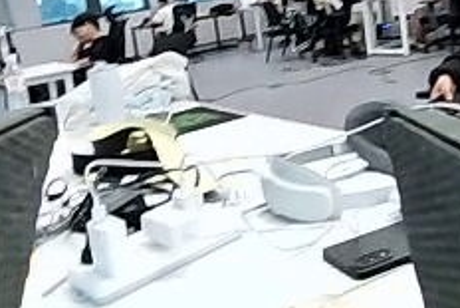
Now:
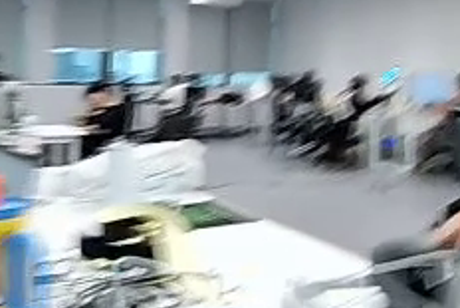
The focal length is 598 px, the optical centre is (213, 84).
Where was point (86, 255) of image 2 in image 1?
[78, 171]
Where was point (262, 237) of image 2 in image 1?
[250, 129]
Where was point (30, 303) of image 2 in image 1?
hidden
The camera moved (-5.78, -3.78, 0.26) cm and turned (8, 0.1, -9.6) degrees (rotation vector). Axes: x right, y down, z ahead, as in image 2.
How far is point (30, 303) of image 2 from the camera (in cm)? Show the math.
Match in image 1: hidden, so can't triangulate
Depth ≈ 64.4 cm
